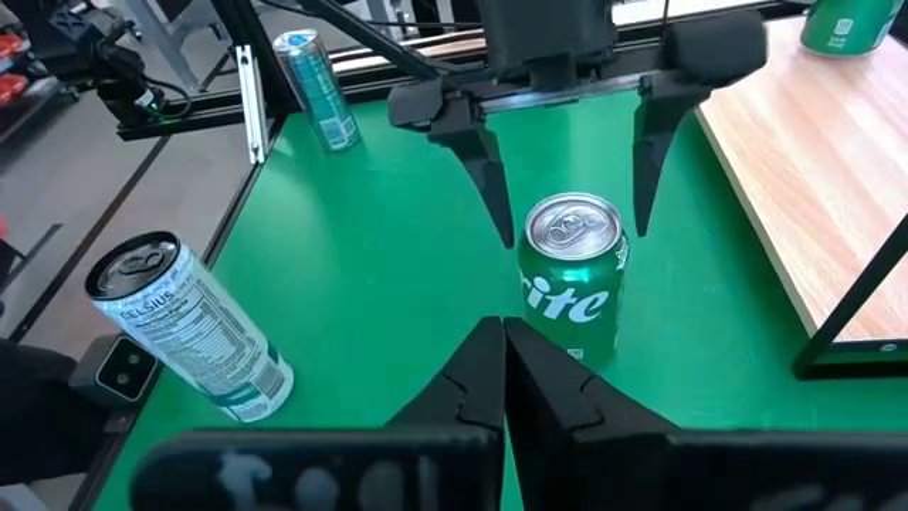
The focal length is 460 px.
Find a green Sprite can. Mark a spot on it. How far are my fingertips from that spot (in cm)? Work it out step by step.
Where the fingertips would meet: pixel (504, 336), depth ~ 10.9 cm
Green Sprite can: pixel (575, 277), depth ~ 25.3 cm
Ahead = object depth - fingertip depth = 25.3 - 10.9 = 14.4 cm
Right of the fingertips ~ 5.3 cm
Down from the fingertips ~ -0.8 cm
Straight-line distance = sqrt(ahead**2 + right**2 + down**2) = sqrt(14.4**2 + 5.3**2 + (-0.8)**2) = 15.4 cm
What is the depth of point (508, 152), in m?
0.523
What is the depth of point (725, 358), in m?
0.323
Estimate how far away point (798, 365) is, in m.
0.302
